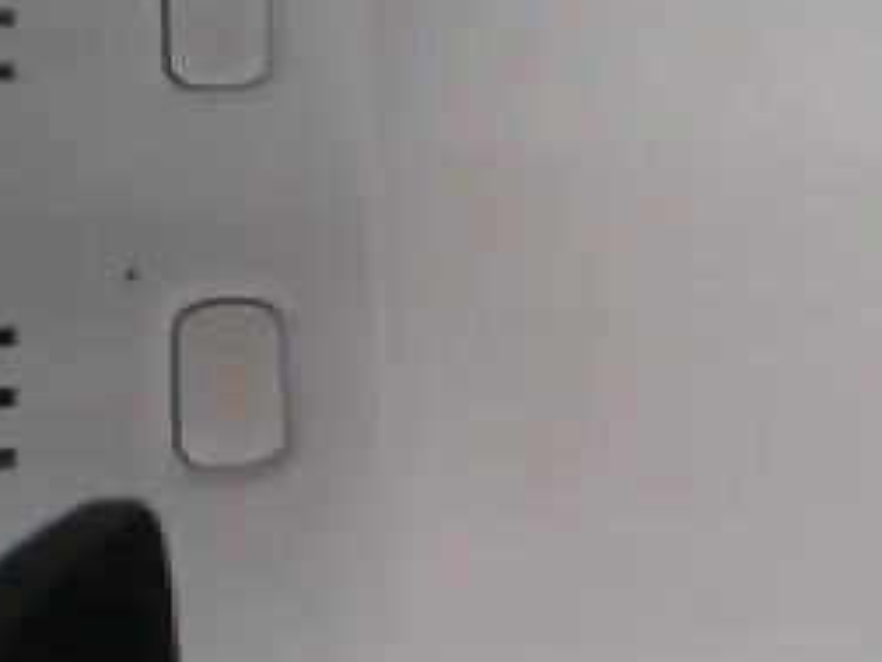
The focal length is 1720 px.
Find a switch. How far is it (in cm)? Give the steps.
Location: (229, 345)
Edge pixels: (229, 299), (229, 467)
Span in the image = 467 - 299 = 168 px
Real span ≈ 1.8 cm
Depth = focal length × real span / span in the image = 1720 × 1.8 / 168 = 18.4 cm
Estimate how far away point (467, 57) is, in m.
0.224
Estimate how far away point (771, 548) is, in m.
0.214
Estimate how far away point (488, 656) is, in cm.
20.6
